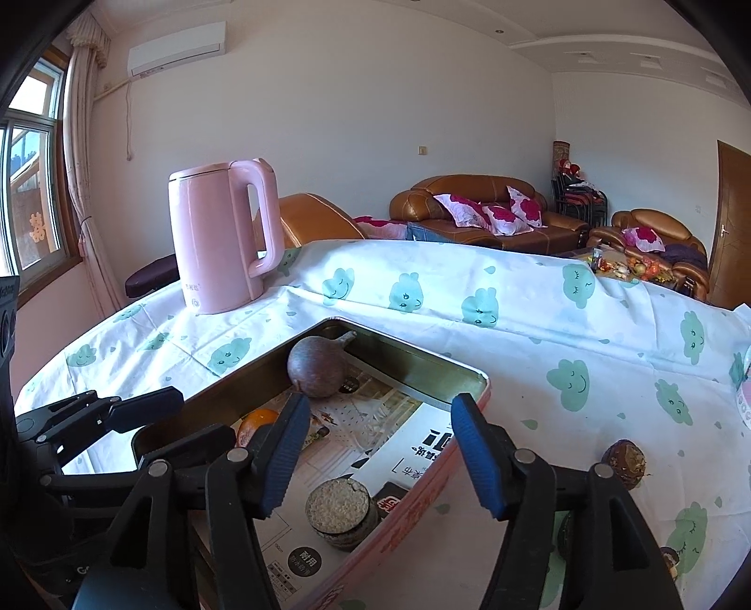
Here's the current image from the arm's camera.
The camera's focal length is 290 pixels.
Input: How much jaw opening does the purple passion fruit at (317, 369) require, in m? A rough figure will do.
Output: 0.05 m
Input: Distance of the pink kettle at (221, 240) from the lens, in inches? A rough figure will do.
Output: 14 in
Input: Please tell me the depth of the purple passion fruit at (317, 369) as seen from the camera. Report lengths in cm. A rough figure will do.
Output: 21 cm
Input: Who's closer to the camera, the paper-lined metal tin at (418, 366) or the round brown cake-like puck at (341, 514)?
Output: The round brown cake-like puck
